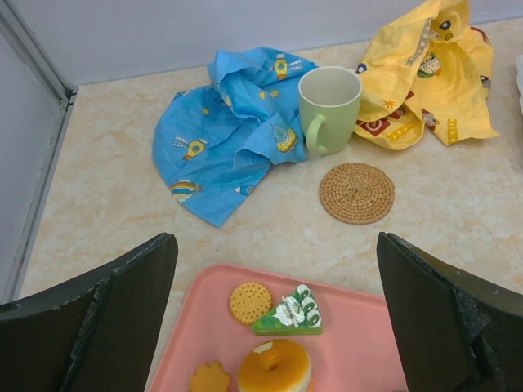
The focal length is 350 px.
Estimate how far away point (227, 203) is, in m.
0.475
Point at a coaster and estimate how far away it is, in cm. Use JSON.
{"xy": [357, 188], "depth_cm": 47.4}
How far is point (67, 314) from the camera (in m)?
0.073
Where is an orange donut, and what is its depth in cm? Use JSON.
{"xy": [275, 367], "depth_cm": 32.1}
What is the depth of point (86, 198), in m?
0.508
